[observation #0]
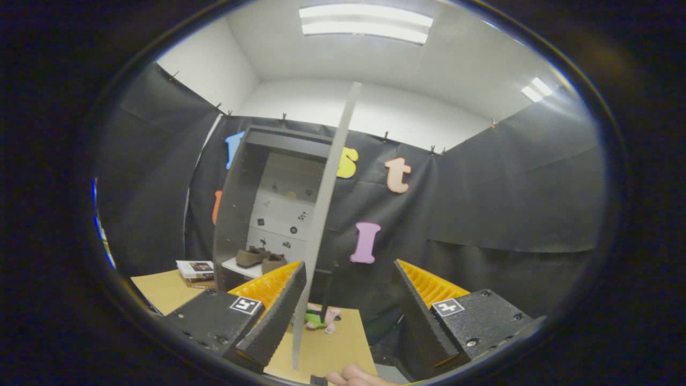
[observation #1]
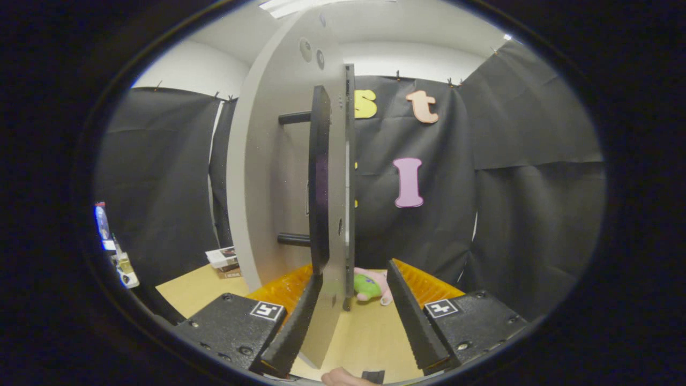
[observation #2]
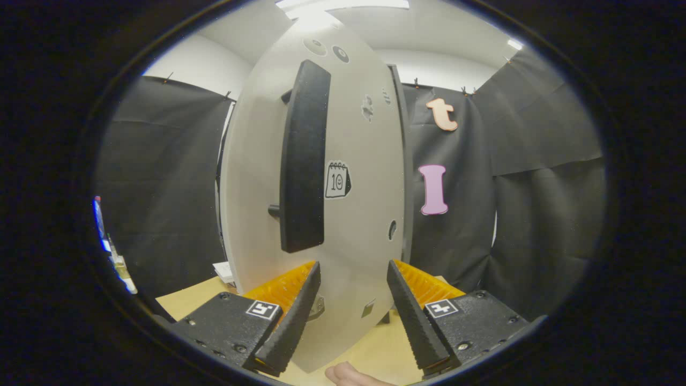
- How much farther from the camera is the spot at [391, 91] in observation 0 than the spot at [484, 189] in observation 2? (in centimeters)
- 82.1 centimeters.
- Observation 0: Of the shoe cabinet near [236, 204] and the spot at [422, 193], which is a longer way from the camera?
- The spot at [422, 193].
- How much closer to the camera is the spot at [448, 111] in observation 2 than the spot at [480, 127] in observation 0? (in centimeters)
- 76.7 centimeters.
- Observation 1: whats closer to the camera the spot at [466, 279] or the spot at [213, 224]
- The spot at [466, 279].
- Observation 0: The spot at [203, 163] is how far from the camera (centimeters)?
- ~95.0 centimeters.
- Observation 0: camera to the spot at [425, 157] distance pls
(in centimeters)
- ~113.3 centimeters.
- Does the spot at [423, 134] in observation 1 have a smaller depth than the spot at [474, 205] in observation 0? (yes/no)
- No.
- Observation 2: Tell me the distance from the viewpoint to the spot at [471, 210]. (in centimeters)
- ~78.9 centimeters.
